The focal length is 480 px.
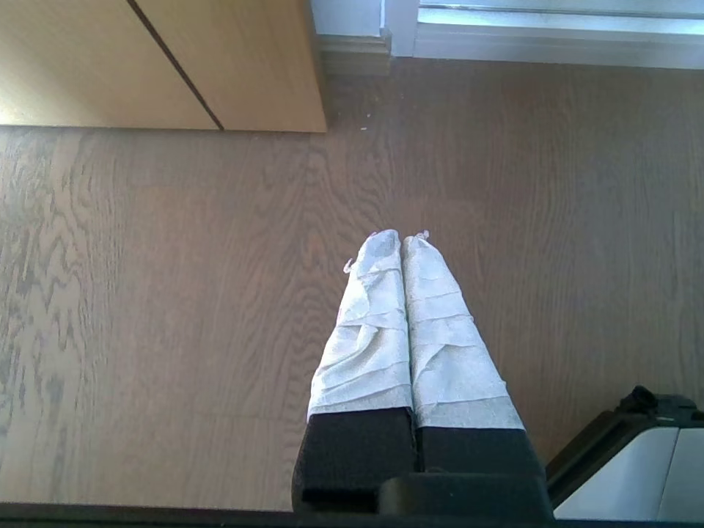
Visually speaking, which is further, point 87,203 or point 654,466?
point 87,203

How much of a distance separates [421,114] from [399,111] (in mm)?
34

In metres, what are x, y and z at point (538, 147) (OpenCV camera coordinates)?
(0.283, -0.177, 0.727)

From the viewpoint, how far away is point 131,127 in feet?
2.37

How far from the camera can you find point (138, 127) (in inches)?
28.41

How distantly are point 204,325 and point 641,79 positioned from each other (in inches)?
29.96

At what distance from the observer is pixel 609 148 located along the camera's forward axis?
0.72 meters

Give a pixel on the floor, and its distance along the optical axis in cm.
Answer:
(100,292), 70.4 cm

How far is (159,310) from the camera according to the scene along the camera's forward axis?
69.8 cm

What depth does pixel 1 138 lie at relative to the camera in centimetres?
74.6

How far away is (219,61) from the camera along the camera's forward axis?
0.54 m

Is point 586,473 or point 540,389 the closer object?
point 586,473

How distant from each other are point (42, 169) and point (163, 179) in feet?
0.63

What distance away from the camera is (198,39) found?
0.51 meters

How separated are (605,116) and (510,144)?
0.15 m

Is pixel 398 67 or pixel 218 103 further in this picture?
pixel 398 67

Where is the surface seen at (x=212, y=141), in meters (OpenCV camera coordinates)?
(-0.216, -0.189, 0.740)

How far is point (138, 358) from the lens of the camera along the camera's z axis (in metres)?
0.69
